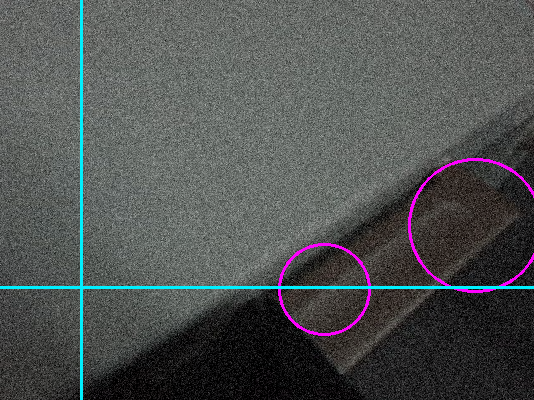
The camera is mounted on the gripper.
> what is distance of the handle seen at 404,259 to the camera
Roughly 15.4 centimeters.
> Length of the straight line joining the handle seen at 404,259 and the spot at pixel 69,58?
About 10.5 centimeters.
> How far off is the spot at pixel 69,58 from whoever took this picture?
About 15.2 centimeters from the camera.
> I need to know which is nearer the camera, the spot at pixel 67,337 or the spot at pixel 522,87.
That would be the spot at pixel 67,337.
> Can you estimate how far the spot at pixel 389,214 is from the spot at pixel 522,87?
Straight line: 6.9 centimeters.
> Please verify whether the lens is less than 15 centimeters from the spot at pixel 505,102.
no
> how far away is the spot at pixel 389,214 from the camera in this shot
Estimated at 17.4 centimeters.
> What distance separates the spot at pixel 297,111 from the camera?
Around 16.0 centimeters.
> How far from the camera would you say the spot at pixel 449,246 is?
16.1 centimeters from the camera.
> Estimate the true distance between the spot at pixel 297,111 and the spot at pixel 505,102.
Around 7.5 centimeters, point to point.
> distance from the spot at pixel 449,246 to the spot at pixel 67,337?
10.3 centimeters
